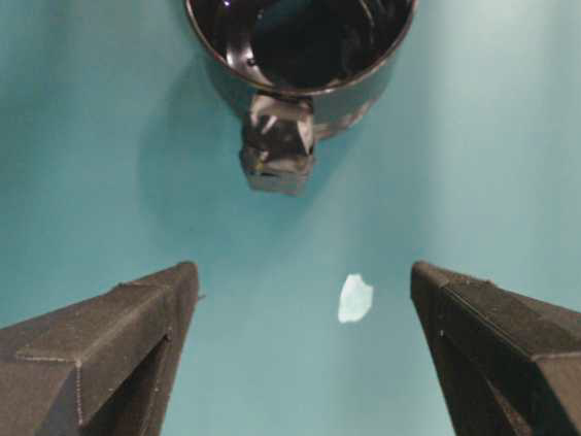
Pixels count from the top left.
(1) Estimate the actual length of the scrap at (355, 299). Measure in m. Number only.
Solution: 0.019
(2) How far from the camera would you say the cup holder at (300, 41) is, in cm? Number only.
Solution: 25.5
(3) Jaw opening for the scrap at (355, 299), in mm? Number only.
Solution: 13
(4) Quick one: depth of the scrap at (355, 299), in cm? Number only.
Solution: 25.3
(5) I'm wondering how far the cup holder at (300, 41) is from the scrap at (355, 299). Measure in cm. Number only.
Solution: 10.2
